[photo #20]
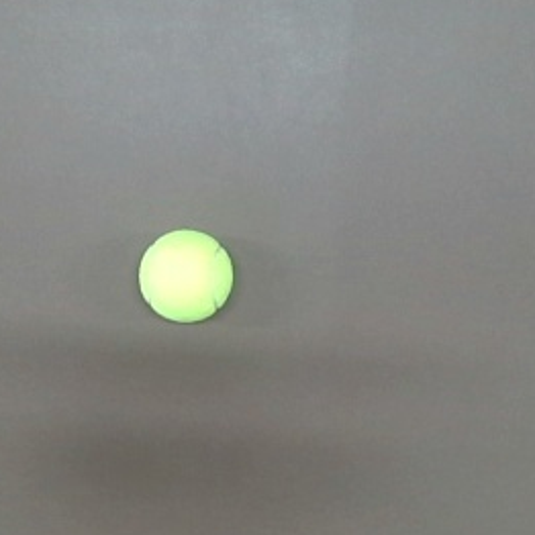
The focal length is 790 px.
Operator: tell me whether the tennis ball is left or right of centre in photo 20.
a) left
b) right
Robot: a) left
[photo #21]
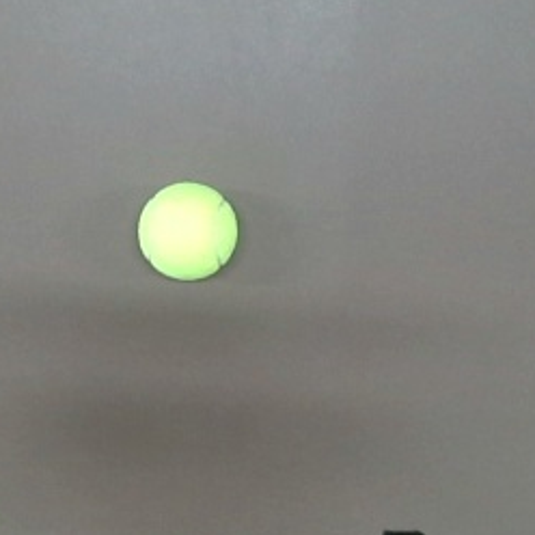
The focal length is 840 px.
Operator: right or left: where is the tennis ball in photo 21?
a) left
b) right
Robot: a) left
